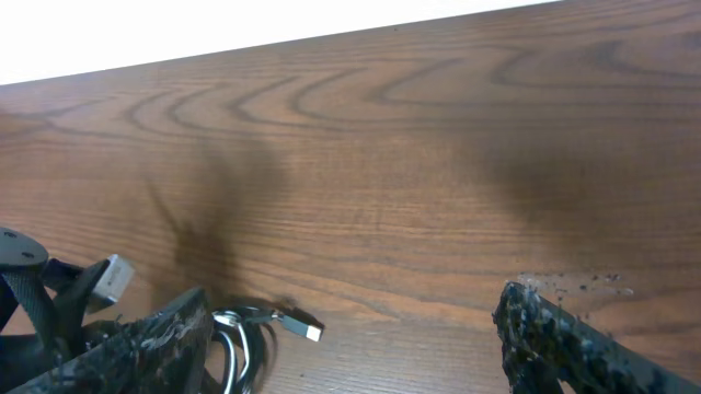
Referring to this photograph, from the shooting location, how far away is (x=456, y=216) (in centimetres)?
33.7

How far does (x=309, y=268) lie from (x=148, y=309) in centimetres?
20.5

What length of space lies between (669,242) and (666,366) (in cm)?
9.2

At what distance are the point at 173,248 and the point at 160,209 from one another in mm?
63

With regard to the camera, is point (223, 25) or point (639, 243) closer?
point (639, 243)

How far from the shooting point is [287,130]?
43.8 cm

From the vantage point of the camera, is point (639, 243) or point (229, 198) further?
point (229, 198)

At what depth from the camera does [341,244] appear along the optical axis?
0.36 meters

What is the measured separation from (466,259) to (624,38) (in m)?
0.27

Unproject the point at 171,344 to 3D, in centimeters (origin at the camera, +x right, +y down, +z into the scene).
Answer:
(-3.9, 3.3, 7.9)

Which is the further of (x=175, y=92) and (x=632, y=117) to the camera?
(x=175, y=92)

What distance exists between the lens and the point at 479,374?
286 mm

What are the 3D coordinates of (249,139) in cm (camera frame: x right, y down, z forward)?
(-12.5, -7.1, 45.3)

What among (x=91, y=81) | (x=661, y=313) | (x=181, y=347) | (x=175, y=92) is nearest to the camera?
(x=181, y=347)

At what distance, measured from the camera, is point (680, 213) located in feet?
0.93

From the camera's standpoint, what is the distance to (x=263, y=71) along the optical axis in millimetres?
489

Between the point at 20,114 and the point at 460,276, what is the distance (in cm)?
81.4

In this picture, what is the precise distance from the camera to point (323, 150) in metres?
0.41

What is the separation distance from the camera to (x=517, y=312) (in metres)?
0.09

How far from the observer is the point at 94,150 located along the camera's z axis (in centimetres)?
54.5

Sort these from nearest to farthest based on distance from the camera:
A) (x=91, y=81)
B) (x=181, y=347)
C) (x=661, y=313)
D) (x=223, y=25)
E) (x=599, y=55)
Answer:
(x=181, y=347) < (x=661, y=313) < (x=599, y=55) < (x=223, y=25) < (x=91, y=81)

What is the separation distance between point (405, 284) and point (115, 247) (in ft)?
1.24

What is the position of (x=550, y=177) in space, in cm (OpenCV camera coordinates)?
(18.5, -1.6, 32.3)
